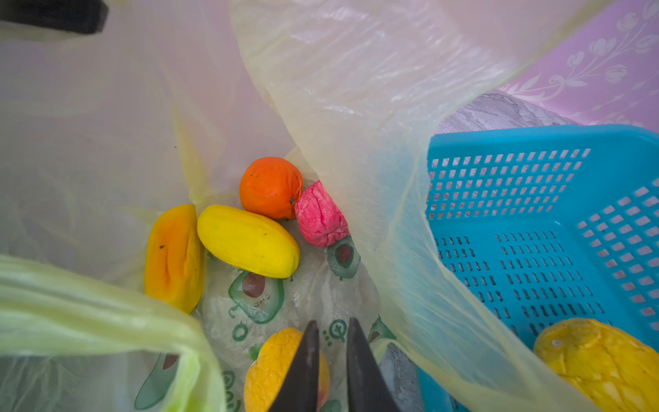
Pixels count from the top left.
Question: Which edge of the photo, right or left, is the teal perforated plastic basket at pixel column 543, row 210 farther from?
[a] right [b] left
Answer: b

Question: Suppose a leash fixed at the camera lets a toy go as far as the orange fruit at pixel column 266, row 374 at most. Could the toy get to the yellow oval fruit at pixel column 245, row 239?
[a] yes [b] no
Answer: b

